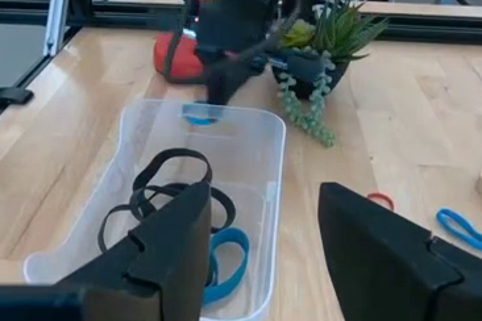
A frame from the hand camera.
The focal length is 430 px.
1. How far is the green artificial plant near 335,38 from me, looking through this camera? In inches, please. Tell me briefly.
Estimated at 19 inches.
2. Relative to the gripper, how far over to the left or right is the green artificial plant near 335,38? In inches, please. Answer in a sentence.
That's 5 inches to the right.
